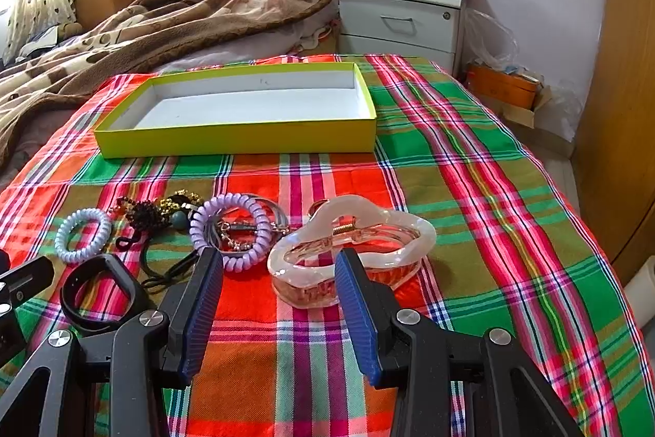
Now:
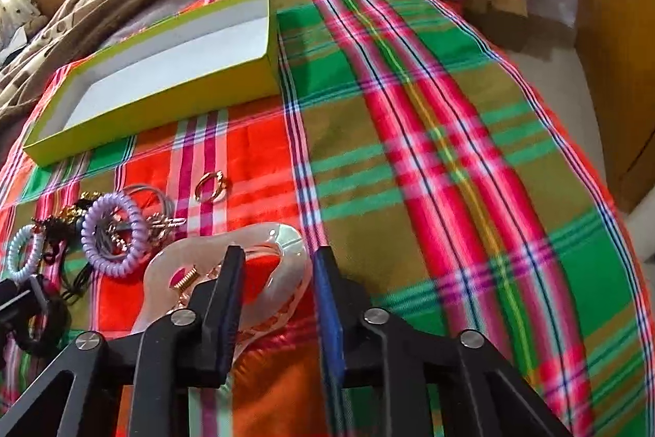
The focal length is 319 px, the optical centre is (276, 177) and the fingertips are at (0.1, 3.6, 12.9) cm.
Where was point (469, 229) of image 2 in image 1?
[518, 260]
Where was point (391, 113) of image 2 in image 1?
[460, 181]
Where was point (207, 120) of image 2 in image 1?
[309, 159]
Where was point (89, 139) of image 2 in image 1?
[172, 146]
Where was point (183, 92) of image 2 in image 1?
[285, 130]
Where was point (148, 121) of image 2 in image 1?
[244, 146]
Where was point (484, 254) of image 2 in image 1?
[528, 276]
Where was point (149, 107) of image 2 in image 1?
[245, 134]
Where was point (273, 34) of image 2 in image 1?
[371, 104]
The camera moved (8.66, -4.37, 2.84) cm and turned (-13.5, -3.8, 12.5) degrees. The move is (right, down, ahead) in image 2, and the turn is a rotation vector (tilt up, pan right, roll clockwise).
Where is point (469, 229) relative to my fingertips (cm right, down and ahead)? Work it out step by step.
Match in image 1: (518, 260)
Lens distortion: noticeable, but triangulation still works here
Corrected for the turn = (518, 260) rotated by (13.5, 3.8, -12.5) degrees = (554, 128)
Disparity in y = 128 - 229 = -101 px
Pixels from centre = 128 - 177 = -49 px
Depth = (focal length · move down - pixels from centre · move ahead) / disparity = (319 · (-4.37) - (-49) · 2.84) / (-101) = (-1394.03 - (-139.16)) / (-101) = -1254.87 / (-101) = 12.4 cm
Right of the camera ≈ 8.7 cm
Down from the camera ≈ 2.4 cm
From the fingertips = (right, down, depth) - fingertips = (8.7, 2.4, 12.4) - (0.1, 3.6, 12.9) = (8.6, -1.2, -0.5) cm
If I closed now, would that point be between the fingertips? no
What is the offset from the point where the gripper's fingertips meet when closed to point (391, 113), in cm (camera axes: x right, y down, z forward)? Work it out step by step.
Match in image 1: (460, 181)
Lens distortion: too large to triangulate
Depth ≈ 18.4 cm
Right of the camera ≈ 7.0 cm
Down from the camera ≈ -3.9 cm
From the fingertips = (right, down, depth) - fingertips = (7.0, -3.9, 18.4) - (0.1, 3.6, 12.9) = (6.9, -7.5, 5.5) cm
If I closed now, would that point be between the fingertips? no
